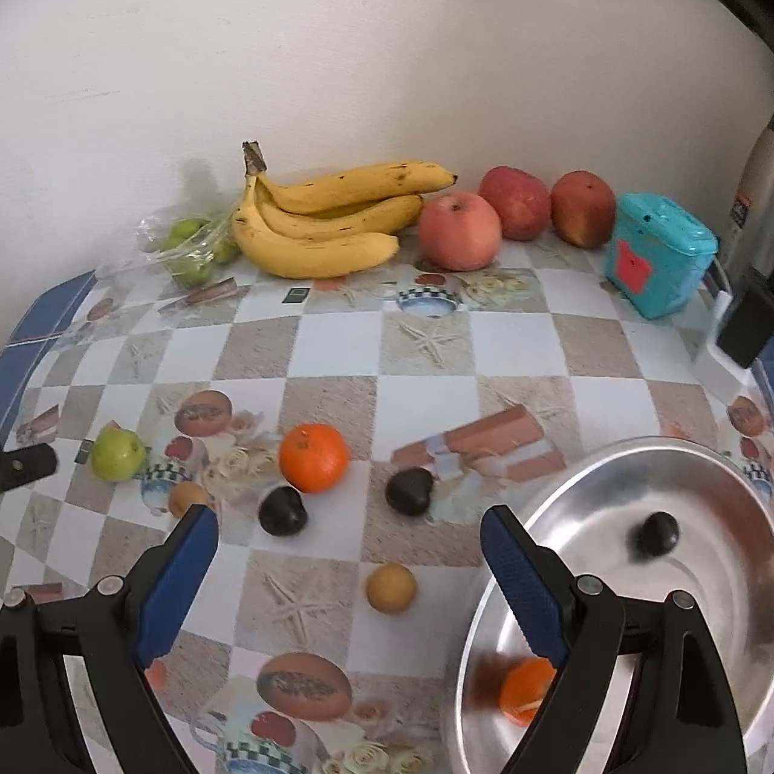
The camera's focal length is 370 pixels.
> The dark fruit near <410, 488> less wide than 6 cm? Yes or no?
yes
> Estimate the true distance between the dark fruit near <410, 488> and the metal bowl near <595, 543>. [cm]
11.3 cm
